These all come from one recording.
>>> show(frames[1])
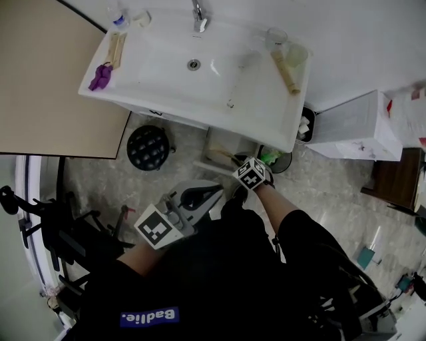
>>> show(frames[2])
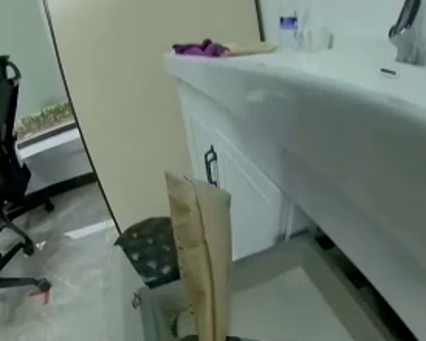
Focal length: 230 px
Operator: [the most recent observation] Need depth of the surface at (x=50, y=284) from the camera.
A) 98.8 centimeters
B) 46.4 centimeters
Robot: A) 98.8 centimeters
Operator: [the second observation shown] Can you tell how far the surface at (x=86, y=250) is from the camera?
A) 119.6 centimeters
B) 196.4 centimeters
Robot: A) 119.6 centimeters
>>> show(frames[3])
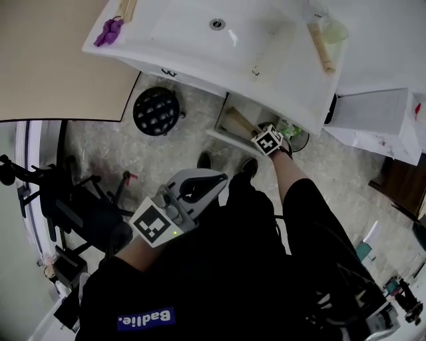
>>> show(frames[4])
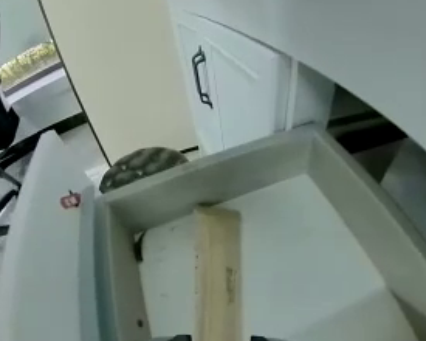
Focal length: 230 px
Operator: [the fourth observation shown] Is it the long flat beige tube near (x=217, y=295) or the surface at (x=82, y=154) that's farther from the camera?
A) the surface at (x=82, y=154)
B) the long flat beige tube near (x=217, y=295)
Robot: A) the surface at (x=82, y=154)
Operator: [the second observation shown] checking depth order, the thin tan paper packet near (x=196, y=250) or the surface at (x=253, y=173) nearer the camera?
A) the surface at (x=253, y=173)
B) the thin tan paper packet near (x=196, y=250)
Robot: B) the thin tan paper packet near (x=196, y=250)
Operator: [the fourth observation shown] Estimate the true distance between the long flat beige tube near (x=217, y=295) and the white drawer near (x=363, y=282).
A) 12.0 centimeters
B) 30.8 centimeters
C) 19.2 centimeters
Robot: A) 12.0 centimeters
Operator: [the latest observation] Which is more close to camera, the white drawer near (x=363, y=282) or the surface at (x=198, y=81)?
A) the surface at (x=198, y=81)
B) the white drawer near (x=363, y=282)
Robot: B) the white drawer near (x=363, y=282)
